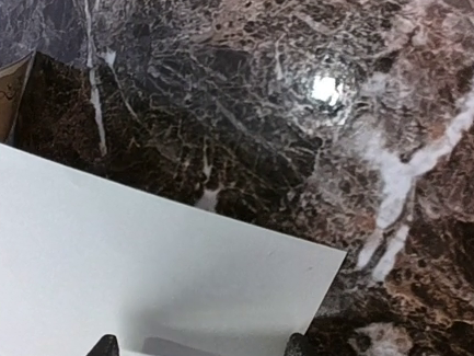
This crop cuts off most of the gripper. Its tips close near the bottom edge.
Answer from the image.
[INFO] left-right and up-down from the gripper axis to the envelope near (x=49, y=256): Left by 49 mm, up by 12 mm.
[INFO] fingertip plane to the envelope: 25 mm.
